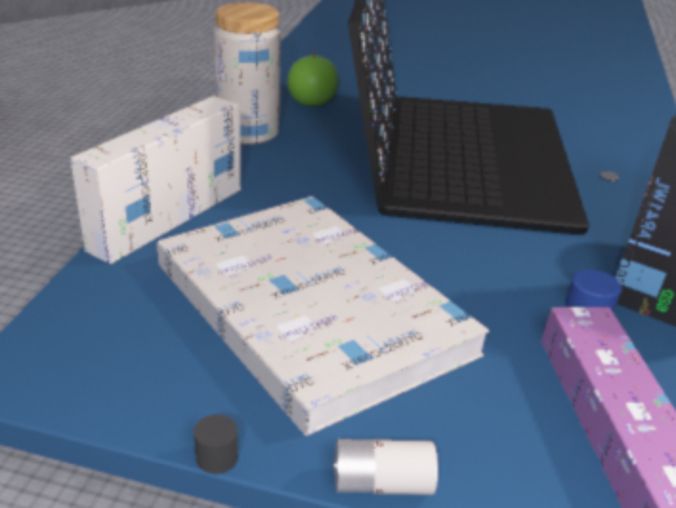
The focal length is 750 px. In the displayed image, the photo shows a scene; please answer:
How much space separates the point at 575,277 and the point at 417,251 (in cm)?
14.6

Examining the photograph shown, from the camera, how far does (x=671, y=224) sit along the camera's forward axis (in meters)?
0.615

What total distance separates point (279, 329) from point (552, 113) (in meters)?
0.583

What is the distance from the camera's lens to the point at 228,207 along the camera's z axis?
2.532 feet

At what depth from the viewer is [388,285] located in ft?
2.060

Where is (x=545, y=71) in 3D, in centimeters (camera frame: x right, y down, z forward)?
(30.6, -27.1, 116.5)

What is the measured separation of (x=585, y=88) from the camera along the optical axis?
1.112 m

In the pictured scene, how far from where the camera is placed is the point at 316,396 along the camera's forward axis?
51.1cm

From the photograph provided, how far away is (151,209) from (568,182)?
0.445 m

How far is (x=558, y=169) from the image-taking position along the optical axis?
862mm

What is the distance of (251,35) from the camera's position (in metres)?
0.826

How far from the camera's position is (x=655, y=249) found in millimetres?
630

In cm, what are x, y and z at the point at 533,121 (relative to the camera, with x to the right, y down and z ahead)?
(24.3, -16.5, 97.2)

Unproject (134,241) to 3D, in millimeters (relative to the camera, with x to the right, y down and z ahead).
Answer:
(-190, -12, 689)

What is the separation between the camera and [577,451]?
0.521 meters
